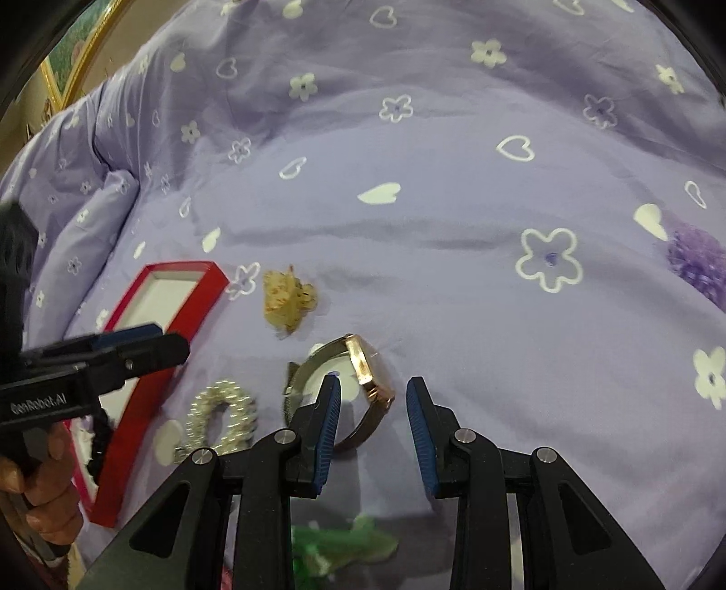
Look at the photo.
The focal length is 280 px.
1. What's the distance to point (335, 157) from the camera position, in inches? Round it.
Maybe 11 in.
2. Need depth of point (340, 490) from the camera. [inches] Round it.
Looks like 4 in.
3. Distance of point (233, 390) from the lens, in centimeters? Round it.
About 15 cm from the camera.
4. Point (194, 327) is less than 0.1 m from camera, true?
No.
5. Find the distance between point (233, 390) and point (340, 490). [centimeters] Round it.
I'd say 9 cm.
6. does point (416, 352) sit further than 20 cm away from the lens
No.
